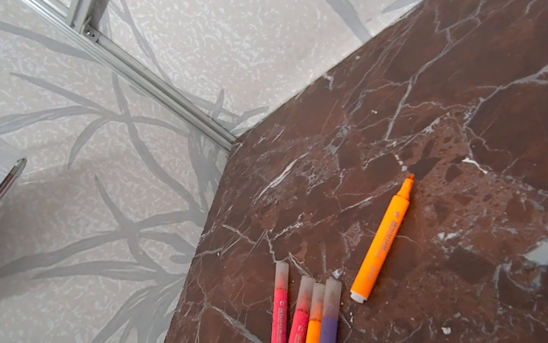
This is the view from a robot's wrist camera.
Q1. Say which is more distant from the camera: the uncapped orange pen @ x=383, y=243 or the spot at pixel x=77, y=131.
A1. spot at pixel x=77, y=131

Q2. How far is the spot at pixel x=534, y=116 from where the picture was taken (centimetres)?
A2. 30.2

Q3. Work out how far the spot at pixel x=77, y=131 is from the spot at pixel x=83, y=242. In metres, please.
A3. 0.201

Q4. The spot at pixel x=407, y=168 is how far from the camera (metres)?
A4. 0.373

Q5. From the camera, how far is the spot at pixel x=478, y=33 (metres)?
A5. 0.402

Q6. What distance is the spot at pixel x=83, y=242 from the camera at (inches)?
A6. 24.2

